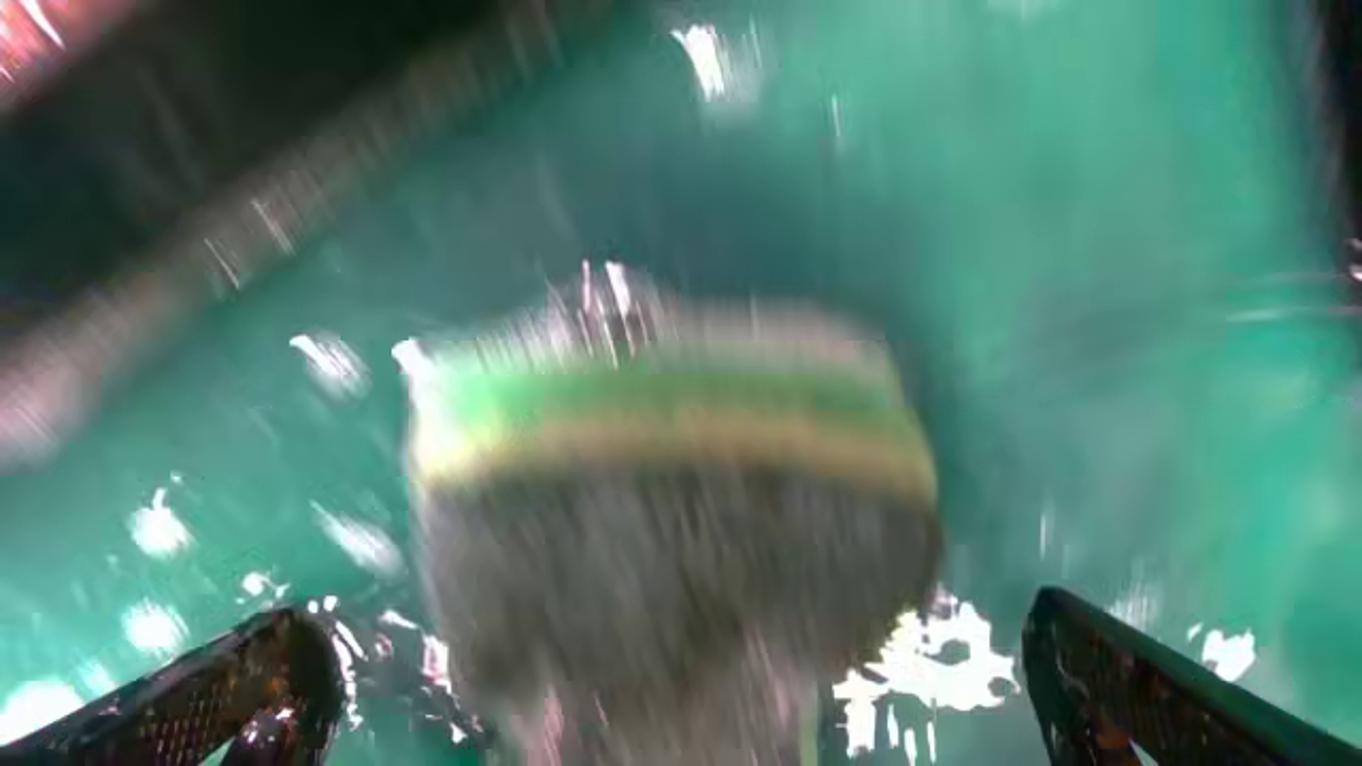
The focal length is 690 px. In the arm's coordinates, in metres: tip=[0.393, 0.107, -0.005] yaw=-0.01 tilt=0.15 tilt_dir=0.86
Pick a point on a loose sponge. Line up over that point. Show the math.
Loose sponge: at (671, 490)
Going straight down, the gripper lands at: (671, 604)
Offset right in the image ≈ 0.000 m
Offset up in the image ≈ 0.018 m
Image right, in the arm's axes = (cos(yaw), sin(yaw)) = (cos(-0.01), sin(-0.01)) = (1.000, -0.010)
Image up, in the arm's axes = (-sin(yaw), cos(yaw)) = (0.010, 1.000)
Move = offset right * image right + offset up * image up = 0.000 * (1.000, -0.010) + 0.018 * (0.010, 1.000) = (0.000, 0.018) m
Target = tip + move = (0.393, 0.107) + (0.000, 0.018) = (0.393, 0.125) m
Distance to move = sqrt(0.000^2 + 0.018^2) = 0.018 m
Lined up before moving (within 0.02 m)? 0.018 < 0.02, so yes
